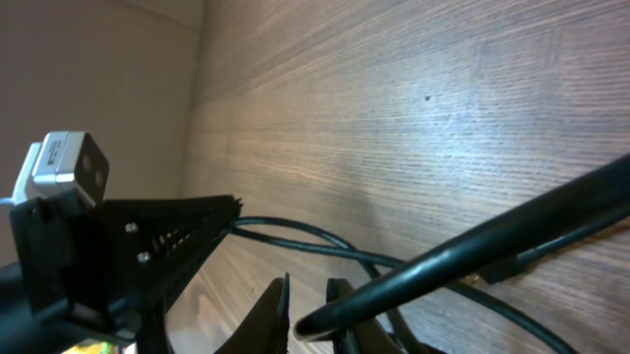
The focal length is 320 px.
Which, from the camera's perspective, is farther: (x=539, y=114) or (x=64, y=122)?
(x=64, y=122)

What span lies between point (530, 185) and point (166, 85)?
663 mm

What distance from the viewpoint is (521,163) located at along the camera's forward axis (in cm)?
15.3

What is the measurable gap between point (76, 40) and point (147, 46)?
0.372 ft

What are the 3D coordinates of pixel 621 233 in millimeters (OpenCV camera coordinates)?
(120, 22, 123)

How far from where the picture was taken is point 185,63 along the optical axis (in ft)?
2.156

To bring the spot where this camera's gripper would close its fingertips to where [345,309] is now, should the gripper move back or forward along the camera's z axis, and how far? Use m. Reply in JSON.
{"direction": "back", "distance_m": 0.027}

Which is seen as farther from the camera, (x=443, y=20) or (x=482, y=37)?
(x=443, y=20)

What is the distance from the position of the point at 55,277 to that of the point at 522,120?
0.748 feet

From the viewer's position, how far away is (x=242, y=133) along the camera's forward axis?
43.1cm

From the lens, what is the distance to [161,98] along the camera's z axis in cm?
64.5

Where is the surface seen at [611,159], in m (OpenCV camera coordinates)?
(0.120, -0.007, 0.127)

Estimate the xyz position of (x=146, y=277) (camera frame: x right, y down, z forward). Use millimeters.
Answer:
(-88, 54, 168)

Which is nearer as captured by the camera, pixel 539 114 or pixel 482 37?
pixel 539 114

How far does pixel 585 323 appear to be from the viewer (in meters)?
0.129

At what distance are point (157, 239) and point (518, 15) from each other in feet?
0.759

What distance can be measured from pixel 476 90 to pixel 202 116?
518 mm

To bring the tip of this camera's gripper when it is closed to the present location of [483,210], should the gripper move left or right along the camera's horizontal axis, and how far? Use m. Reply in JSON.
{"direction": "right", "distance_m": 0.090}

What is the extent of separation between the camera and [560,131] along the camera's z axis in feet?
0.463

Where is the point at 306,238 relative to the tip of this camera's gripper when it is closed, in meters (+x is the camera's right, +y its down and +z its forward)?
(-0.005, 0.022, 0.196)

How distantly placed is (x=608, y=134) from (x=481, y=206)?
0.060 meters

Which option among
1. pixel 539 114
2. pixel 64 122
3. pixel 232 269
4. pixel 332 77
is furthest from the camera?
pixel 64 122

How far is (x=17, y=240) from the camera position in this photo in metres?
0.144

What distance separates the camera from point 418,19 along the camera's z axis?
0.687 ft

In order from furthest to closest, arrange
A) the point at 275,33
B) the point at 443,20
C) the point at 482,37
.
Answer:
the point at 275,33
the point at 443,20
the point at 482,37

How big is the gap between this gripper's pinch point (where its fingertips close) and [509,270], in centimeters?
10.9

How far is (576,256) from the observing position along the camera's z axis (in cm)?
13.3
